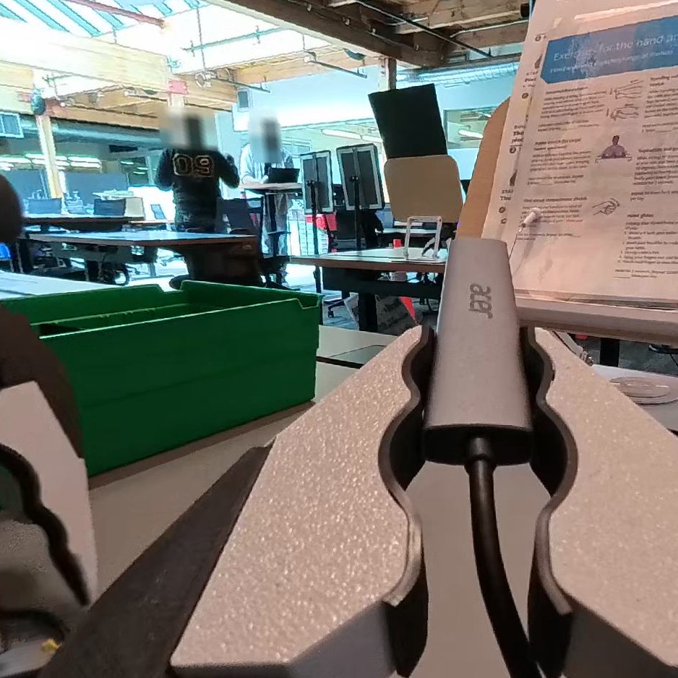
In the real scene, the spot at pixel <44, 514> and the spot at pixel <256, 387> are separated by 25.6 cm, point to point.
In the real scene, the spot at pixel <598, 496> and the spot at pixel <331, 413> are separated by 4.8 cm, point to point.
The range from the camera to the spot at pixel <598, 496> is 7.6 cm.
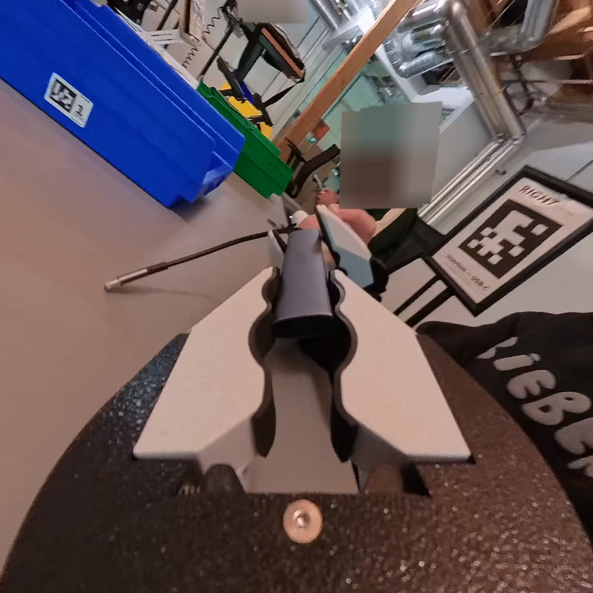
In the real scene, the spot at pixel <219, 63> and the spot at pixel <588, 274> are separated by 276.7 cm, point to point.
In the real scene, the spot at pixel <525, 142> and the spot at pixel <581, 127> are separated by 49.9 cm, point to point.
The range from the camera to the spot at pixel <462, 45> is 300.5 cm.
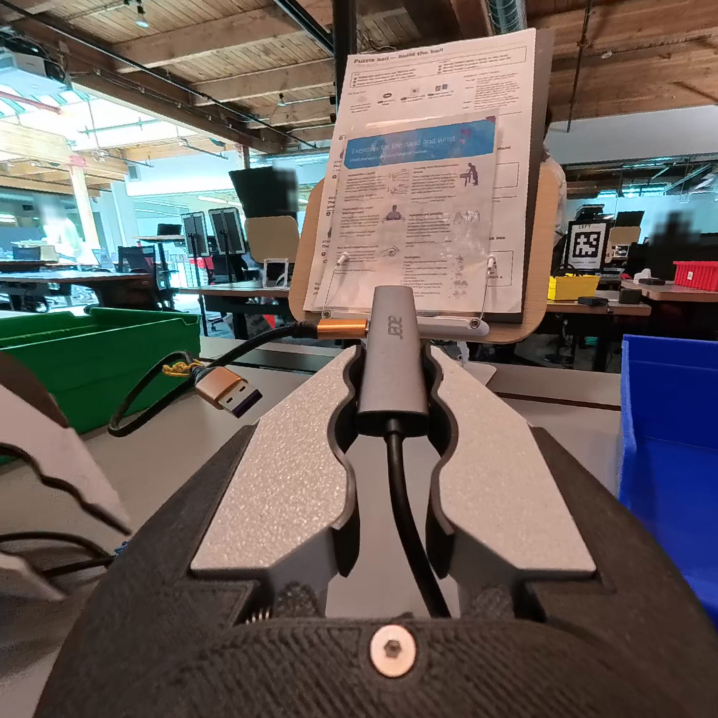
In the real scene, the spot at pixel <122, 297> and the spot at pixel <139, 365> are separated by 360.2 cm, point to point.
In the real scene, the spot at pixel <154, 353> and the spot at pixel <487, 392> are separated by 47.1 cm, point to point.
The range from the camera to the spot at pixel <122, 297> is 357.2 cm.
